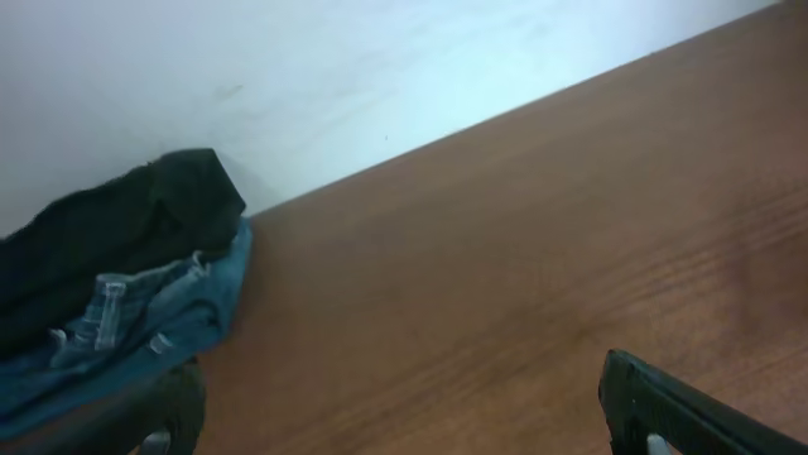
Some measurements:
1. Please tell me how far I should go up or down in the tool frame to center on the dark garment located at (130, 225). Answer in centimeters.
The gripper should go 10.8 cm down.
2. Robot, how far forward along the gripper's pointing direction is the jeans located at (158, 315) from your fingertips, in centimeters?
23.7 cm forward.
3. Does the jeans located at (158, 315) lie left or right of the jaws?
Looks like left.
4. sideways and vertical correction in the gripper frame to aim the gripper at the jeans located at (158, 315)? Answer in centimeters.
Move 23.3 cm left and 17.0 cm down.
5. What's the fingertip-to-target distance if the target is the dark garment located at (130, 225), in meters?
About 0.426 m straight-line.
